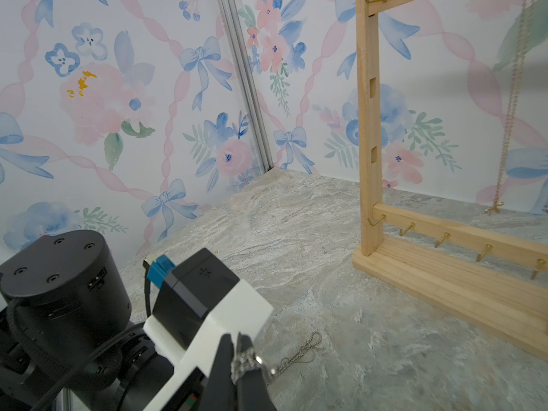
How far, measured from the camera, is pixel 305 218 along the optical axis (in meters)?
0.621

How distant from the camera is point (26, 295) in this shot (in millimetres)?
123

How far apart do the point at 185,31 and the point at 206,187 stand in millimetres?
423

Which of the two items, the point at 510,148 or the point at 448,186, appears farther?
the point at 448,186

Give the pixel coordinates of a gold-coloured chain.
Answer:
(513, 89)

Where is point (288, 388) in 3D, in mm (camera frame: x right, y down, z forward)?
(15, 210, 328)

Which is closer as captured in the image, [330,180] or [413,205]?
[413,205]

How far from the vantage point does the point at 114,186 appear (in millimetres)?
639

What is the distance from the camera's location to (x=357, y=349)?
1.159 ft

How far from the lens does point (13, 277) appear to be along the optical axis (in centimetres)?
13.3

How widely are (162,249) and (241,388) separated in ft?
2.136

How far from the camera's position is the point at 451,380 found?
0.311 metres

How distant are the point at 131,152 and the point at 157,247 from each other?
24.9cm

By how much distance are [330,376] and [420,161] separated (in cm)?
45.2

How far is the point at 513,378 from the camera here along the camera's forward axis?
30.4 cm

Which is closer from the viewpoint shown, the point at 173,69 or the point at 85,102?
the point at 85,102

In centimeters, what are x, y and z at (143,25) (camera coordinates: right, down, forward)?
(-32.8, -42.2, 60.3)

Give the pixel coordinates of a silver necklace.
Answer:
(298,352)

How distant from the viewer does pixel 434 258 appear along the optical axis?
432 mm
